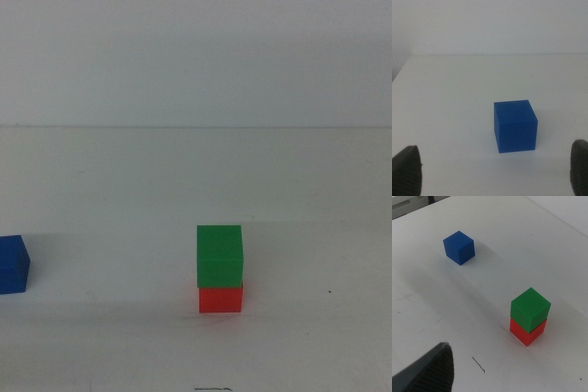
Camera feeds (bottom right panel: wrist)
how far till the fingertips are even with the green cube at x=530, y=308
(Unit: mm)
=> Approximately 279 millimetres.
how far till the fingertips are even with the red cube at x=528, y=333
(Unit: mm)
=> Approximately 293 millimetres.
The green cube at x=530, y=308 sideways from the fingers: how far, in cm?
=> Right 1.7 centimetres.
